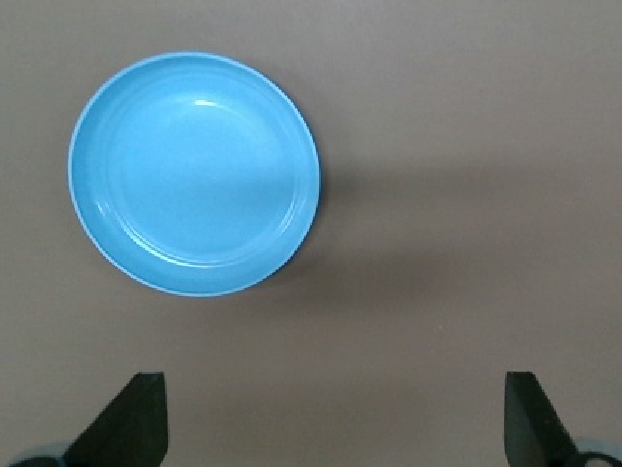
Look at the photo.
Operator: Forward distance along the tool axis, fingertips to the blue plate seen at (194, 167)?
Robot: Roughly 31.1 centimetres
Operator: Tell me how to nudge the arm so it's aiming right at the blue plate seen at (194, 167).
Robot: Left 13.8 centimetres; up 3.5 centimetres
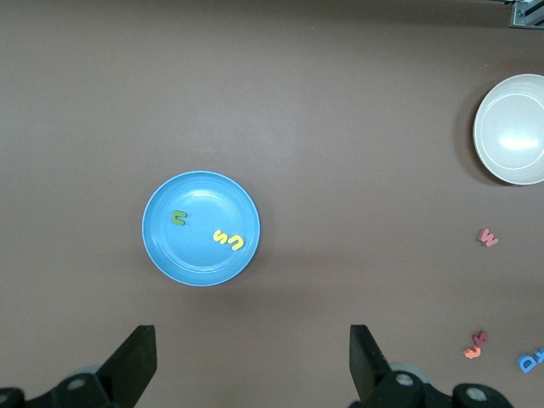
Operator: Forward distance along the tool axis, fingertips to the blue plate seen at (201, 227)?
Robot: Roughly 41.2 centimetres
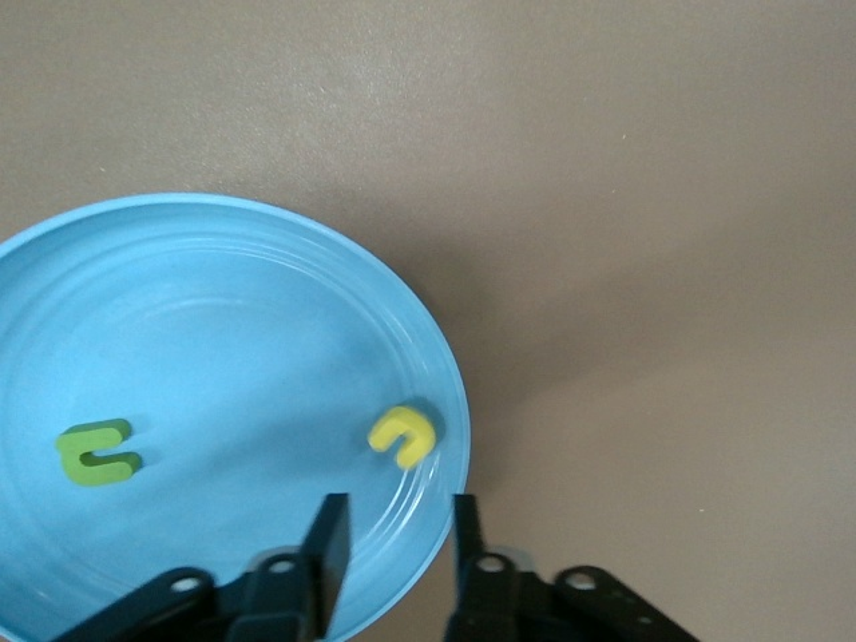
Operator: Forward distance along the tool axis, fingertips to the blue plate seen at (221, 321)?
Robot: Roughly 4.0 centimetres
